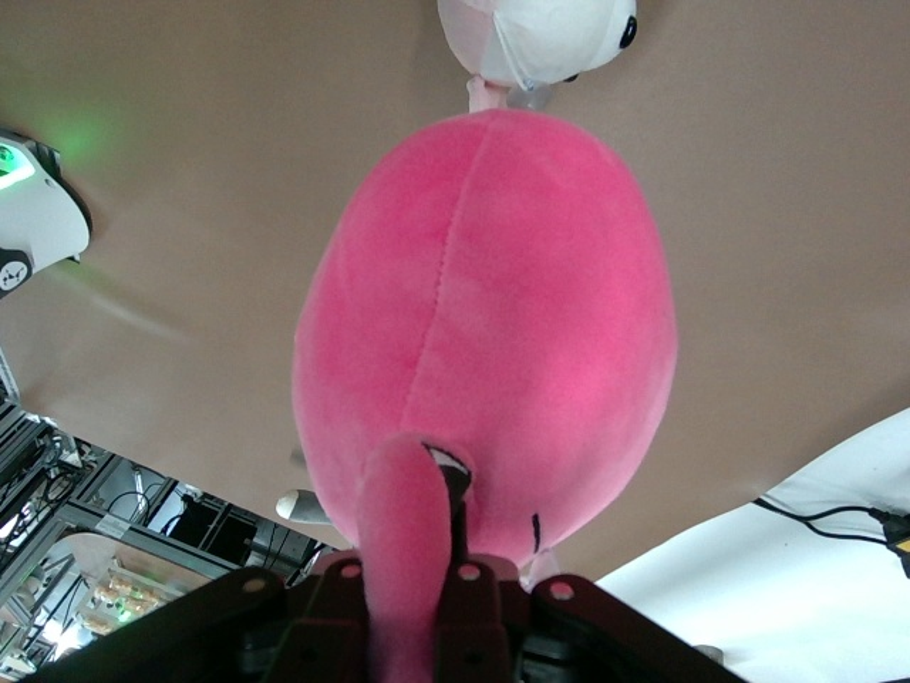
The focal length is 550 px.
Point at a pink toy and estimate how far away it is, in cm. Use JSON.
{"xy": [488, 327], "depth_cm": 14.8}
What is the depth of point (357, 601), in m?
0.11
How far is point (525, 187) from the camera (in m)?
0.17
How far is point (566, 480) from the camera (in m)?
0.15
